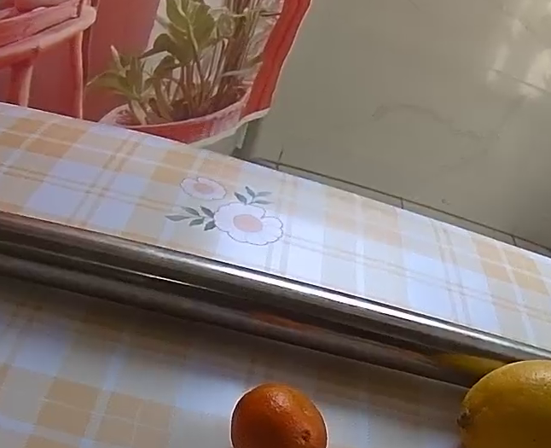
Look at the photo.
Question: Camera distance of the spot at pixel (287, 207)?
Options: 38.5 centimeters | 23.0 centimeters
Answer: 38.5 centimeters

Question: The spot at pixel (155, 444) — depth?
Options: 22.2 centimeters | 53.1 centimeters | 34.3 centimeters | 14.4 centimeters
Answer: 22.2 centimeters

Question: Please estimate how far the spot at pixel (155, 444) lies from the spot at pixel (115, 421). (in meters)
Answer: 0.018 meters.

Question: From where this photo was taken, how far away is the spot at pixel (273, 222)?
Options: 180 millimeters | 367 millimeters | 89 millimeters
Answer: 367 millimeters

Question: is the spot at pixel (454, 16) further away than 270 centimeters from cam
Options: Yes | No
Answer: No

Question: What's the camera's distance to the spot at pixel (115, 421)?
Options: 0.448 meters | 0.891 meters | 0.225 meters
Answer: 0.225 meters

